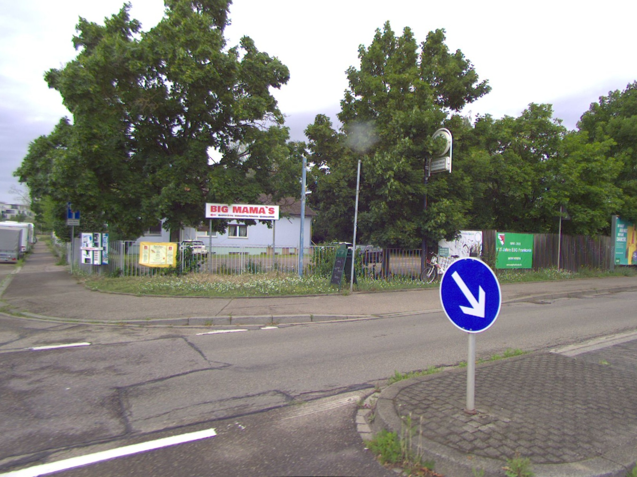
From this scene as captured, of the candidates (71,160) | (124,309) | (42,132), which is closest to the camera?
(124,309)

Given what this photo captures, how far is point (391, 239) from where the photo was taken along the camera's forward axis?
525 inches

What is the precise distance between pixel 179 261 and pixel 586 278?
1611cm

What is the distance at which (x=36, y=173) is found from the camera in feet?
41.7

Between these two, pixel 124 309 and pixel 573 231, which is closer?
pixel 124 309

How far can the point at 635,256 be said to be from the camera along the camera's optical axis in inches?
907

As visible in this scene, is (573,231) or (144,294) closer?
(144,294)

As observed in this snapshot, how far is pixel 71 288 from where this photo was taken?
33.4ft

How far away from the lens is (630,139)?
22.5 metres

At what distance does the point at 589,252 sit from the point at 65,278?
925 inches

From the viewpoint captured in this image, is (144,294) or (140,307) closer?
(140,307)

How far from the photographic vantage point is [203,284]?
34.7 feet

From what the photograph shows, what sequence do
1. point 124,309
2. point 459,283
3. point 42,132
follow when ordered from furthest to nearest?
point 42,132 > point 124,309 > point 459,283

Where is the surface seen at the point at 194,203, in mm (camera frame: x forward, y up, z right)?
(15800, 1362, -5002)

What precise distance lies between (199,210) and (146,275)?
3838mm

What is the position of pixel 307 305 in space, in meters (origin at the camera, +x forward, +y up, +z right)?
(8.41, -1.39, -0.23)

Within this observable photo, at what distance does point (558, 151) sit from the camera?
18.3 m

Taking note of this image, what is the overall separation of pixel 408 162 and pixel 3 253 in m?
23.5

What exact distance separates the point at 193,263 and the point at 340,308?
23.4 ft

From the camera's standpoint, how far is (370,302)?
31.0 ft

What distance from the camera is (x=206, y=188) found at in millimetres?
14019

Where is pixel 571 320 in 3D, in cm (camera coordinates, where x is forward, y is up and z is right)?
(791, -159, 511)

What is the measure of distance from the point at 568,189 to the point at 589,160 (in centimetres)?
162
